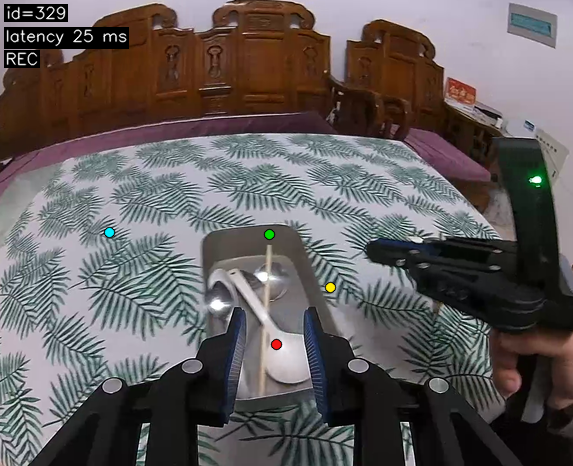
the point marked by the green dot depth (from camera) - 35.3 cm
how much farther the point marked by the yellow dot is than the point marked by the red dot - 8.5 cm
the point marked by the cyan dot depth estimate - 38.6 cm
